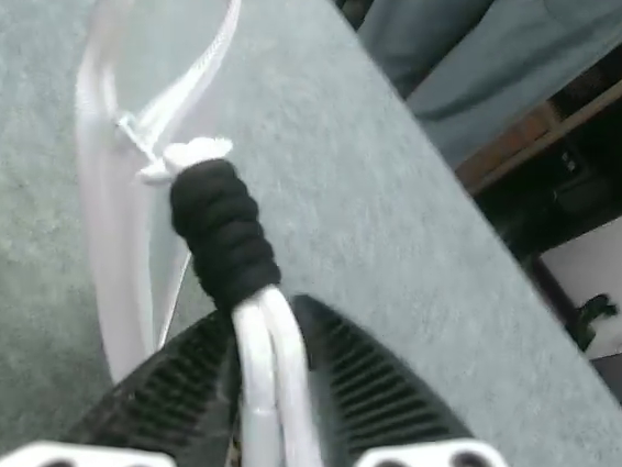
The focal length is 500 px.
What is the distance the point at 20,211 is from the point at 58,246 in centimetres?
3.1

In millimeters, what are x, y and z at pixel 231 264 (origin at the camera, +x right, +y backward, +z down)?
(-19, -119, 7)

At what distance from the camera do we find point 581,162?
1469 mm

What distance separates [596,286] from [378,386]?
1810mm

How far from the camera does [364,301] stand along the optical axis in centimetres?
41.3

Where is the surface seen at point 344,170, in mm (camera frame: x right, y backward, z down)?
(32, -475, -60)

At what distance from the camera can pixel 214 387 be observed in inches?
3.79

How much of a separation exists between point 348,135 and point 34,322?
0.33 meters

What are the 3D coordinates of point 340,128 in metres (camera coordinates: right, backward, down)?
(0.029, -0.500, -0.106)

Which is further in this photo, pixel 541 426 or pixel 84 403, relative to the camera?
pixel 541 426

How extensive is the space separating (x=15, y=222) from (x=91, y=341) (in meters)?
0.09

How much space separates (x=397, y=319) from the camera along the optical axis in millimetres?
423

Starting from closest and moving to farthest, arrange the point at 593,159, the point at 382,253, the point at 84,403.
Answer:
1. the point at 84,403
2. the point at 382,253
3. the point at 593,159

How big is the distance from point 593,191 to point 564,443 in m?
1.25

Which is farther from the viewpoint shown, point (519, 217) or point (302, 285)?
point (519, 217)

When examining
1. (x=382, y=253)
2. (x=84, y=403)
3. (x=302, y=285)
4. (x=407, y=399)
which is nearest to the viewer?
(x=407, y=399)

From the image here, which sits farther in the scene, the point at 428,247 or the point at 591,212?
the point at 591,212

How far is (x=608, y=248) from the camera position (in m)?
1.60

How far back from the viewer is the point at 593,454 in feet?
1.56

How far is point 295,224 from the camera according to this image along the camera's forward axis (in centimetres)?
41.2

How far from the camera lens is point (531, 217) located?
1.67 metres

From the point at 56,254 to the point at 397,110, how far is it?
15.58 inches

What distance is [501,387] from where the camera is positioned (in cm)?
45.1
